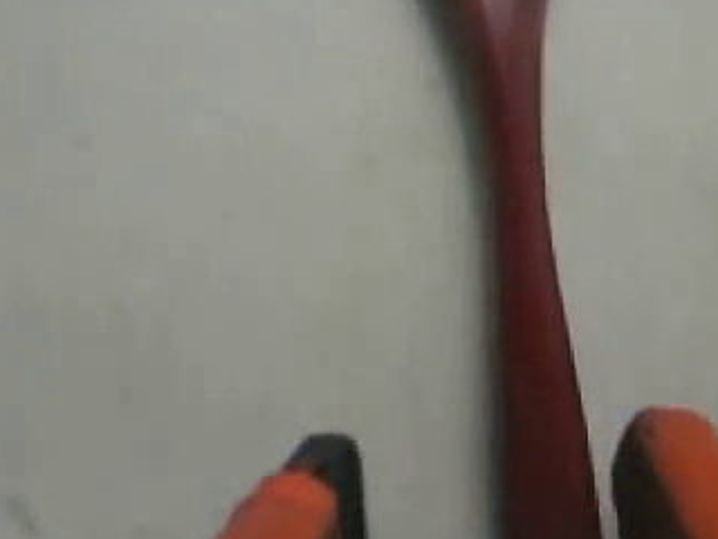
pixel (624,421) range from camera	16.7 cm
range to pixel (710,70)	16.6 cm
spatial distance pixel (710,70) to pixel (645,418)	5.6 cm
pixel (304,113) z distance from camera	16.4 cm
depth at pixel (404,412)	16.5 cm
